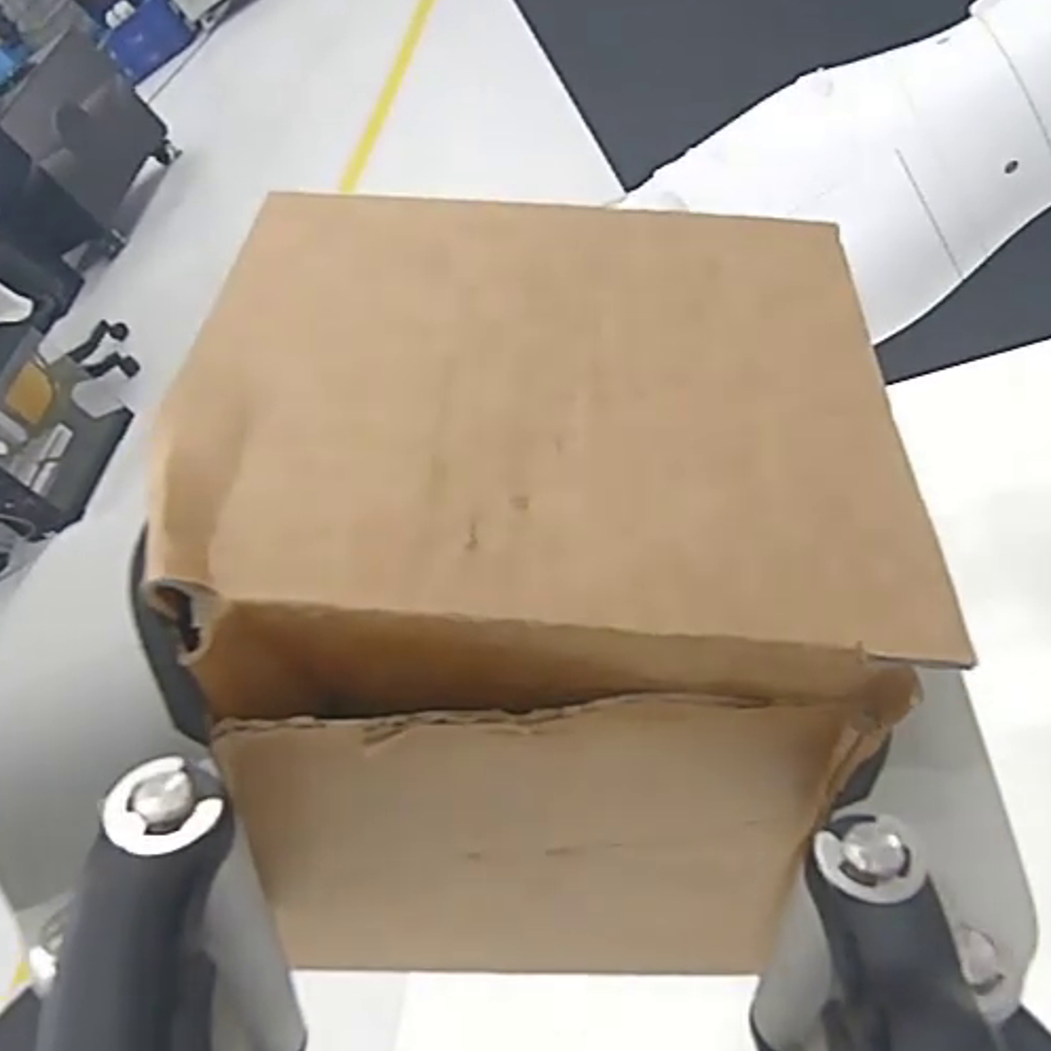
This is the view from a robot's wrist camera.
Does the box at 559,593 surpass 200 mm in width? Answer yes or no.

no

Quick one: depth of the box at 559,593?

About 9.8 cm.

